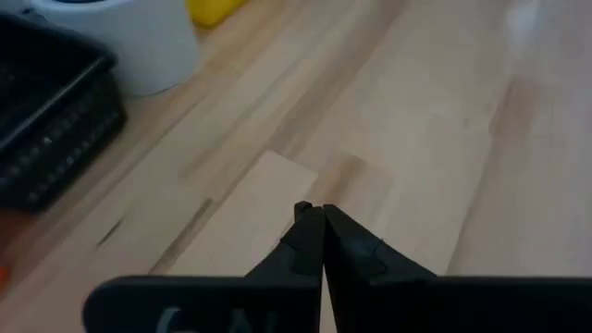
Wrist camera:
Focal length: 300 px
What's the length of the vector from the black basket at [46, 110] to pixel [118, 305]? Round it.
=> 7in
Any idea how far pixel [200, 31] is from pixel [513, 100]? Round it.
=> 11in
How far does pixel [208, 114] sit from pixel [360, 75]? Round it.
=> 5in
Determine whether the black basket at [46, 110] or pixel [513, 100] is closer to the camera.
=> the black basket at [46, 110]
